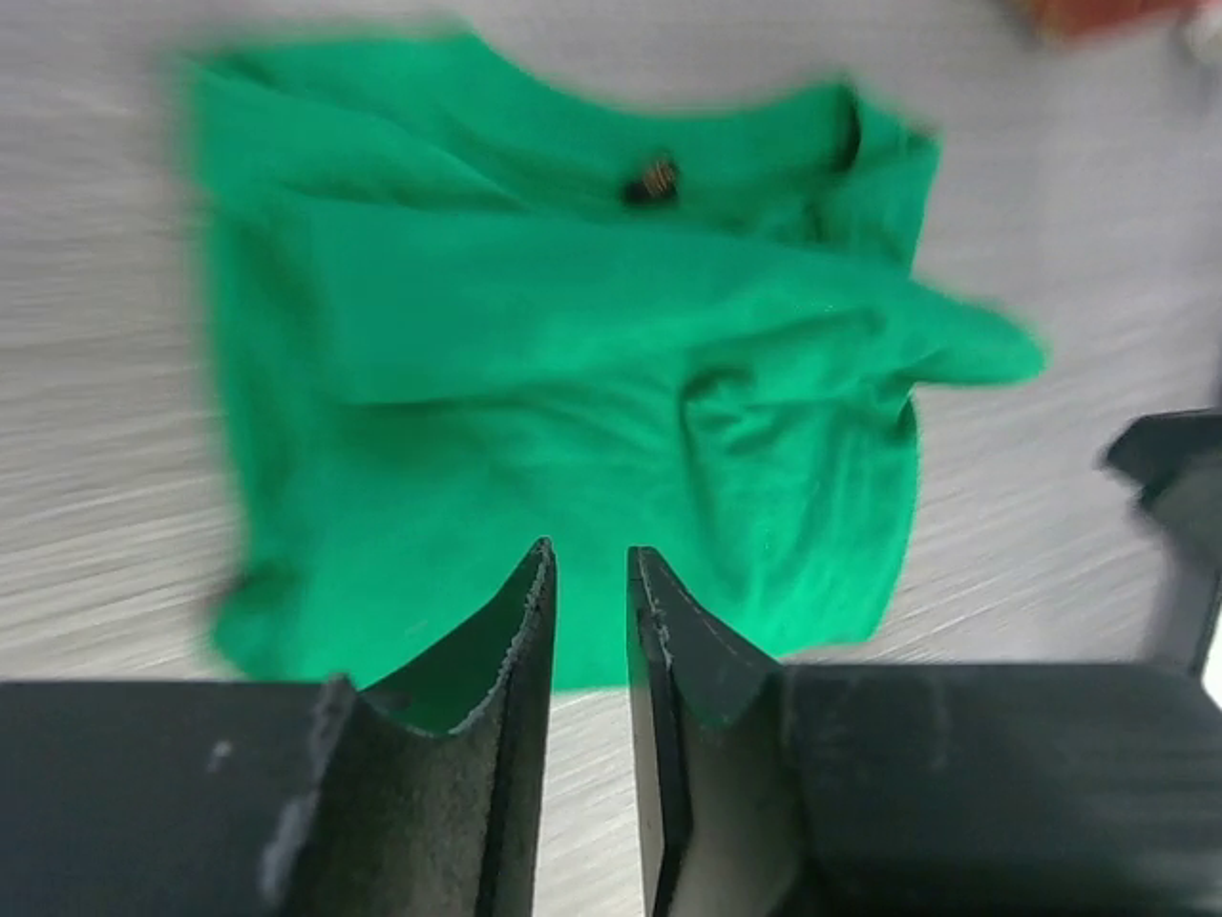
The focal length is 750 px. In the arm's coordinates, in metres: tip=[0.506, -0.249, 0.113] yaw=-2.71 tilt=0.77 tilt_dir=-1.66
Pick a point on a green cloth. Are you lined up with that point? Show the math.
Green cloth: at (482, 354)
Where the gripper would land if it went straight down: (498, 482)
Error right in the picture ≈ -0.006 m
Error up in the picture ≈ 0.036 m
Picture right, in the arm's axes = (cos(yaw), sin(yaw)) = (cos(-2.71), sin(-2.71)) = (-0.908, -0.418)
Picture up, in the arm's axes = (-sin(yaw), cos(yaw)) = (0.418, -0.908)
Move = error right · picture right + error up · picture up = -0.006 · (-0.908, -0.418) + 0.036 · (0.418, -0.908) = (0.020, -0.030) m
Goal = tip + move = (0.506, -0.249) + (0.020, -0.030) = (0.526, -0.279) m
Length of the move = √(0.020² + (-0.030)²) = 0.036 m
Lined up (within 0.02 m)? 0.036 ≥ 0.02, so no
